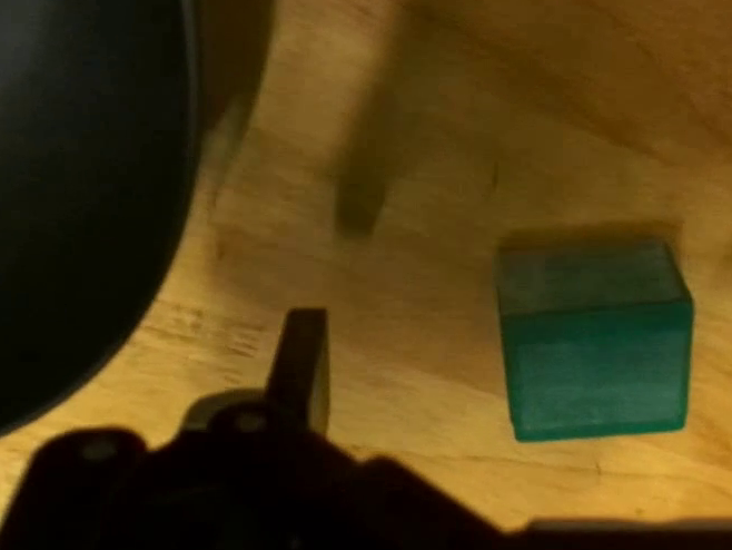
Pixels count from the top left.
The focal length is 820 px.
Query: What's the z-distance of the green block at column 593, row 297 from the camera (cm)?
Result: approx. 16.5 centimetres
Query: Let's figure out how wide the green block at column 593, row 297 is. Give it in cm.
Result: approx. 3.7 centimetres
